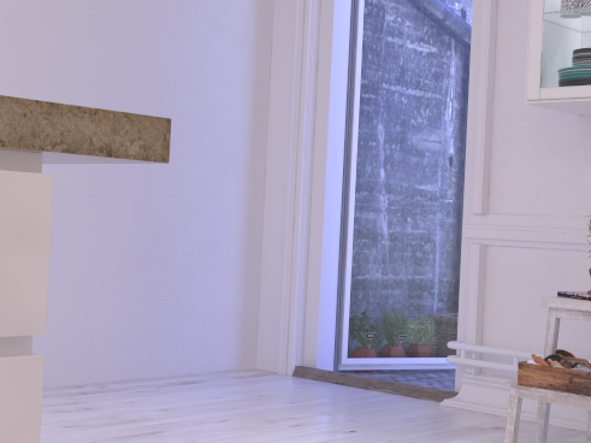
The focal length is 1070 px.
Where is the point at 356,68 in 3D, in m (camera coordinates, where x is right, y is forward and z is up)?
(0.31, 5.37, 0.77)

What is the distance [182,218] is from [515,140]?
1.63 meters

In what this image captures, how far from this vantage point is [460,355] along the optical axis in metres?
4.60

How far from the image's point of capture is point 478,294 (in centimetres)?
447

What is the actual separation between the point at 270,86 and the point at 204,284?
3.53ft

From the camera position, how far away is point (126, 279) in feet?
16.0

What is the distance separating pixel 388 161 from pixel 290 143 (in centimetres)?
54

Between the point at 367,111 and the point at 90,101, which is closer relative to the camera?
the point at 90,101

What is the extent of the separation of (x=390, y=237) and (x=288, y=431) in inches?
72.0

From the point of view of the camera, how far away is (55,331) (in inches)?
182

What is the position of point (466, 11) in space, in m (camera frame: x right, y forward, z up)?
(0.91, 5.60, 1.11)

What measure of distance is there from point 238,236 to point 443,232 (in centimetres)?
108

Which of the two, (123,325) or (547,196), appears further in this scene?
(123,325)

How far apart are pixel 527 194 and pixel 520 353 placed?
0.65m

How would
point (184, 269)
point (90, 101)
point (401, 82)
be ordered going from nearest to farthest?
1. point (90, 101)
2. point (184, 269)
3. point (401, 82)

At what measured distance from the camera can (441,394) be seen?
463cm

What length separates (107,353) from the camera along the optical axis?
15.8ft

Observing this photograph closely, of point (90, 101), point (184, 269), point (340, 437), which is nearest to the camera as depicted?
point (340, 437)

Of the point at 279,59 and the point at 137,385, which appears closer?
the point at 137,385

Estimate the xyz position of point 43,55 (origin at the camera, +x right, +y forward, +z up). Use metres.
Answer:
(-1.05, 4.53, 0.69)

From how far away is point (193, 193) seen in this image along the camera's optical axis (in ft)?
16.8

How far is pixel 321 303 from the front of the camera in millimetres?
5241

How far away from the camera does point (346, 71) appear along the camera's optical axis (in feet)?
17.5
